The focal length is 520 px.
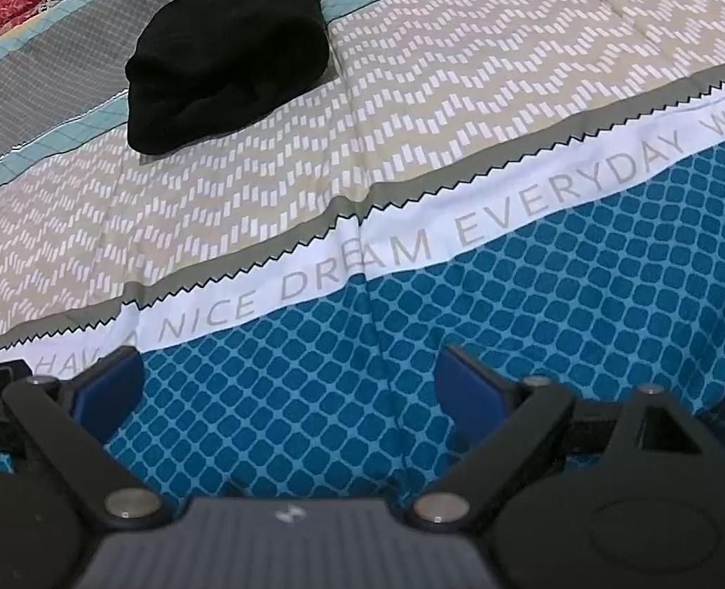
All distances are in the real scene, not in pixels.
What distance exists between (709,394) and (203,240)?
30.2cm

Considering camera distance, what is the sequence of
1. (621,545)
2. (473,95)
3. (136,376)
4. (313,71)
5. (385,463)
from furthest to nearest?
(313,71), (473,95), (385,463), (136,376), (621,545)

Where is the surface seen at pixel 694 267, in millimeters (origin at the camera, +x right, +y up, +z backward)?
(148, 7, -199)

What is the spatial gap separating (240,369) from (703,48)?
355 mm

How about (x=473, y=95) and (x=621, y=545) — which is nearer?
(x=621, y=545)

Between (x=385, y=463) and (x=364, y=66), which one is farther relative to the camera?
(x=364, y=66)

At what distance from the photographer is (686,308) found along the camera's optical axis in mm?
192

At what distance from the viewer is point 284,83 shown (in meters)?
0.409

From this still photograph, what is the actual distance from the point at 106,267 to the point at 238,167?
126 millimetres

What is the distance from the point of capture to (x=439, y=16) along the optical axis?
0.409 metres

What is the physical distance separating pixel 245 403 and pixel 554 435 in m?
0.182

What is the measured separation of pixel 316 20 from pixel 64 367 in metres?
0.326

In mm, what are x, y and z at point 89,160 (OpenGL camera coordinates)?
(-284, 136, -483)

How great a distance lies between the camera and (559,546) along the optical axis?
53 millimetres

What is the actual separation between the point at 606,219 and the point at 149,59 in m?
0.375

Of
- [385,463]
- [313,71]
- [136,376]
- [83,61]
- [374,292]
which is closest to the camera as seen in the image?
[136,376]

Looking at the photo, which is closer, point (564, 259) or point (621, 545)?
point (621, 545)

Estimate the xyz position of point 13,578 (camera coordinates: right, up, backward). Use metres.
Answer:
(-0.034, -0.031, -0.039)

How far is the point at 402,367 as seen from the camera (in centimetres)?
23.3

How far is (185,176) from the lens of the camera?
39.8 cm

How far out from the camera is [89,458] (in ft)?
0.209

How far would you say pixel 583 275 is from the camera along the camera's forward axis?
22.3cm

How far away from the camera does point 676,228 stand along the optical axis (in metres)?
0.214
